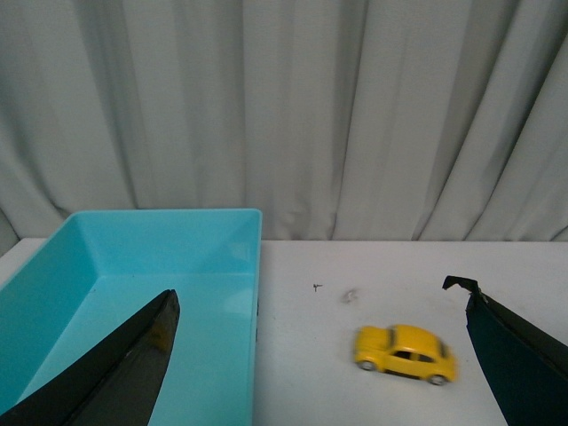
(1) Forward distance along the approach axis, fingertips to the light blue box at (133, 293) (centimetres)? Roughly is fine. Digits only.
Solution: 28
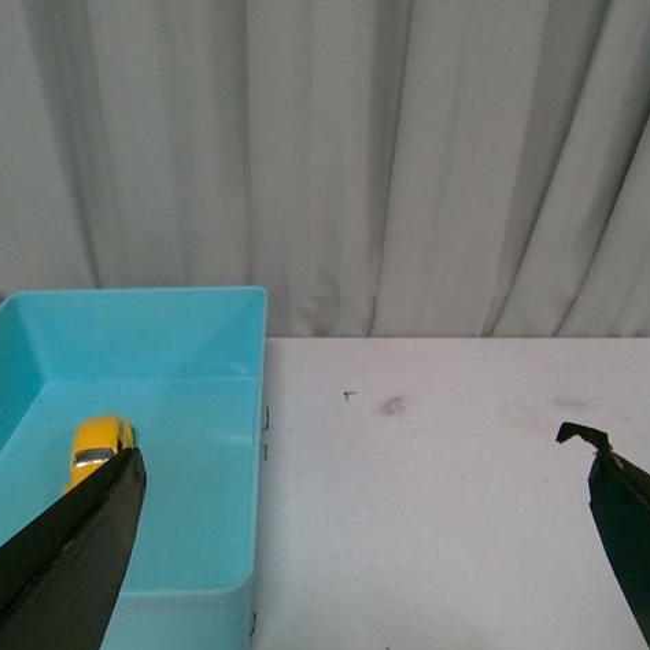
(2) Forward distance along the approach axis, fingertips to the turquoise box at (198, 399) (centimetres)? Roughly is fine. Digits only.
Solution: 34
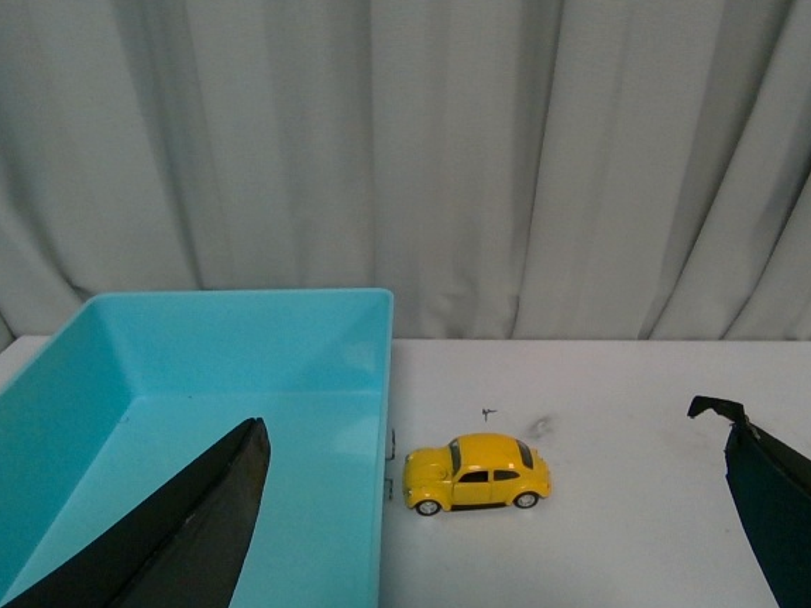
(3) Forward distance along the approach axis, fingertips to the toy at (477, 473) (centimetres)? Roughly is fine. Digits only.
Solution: 20
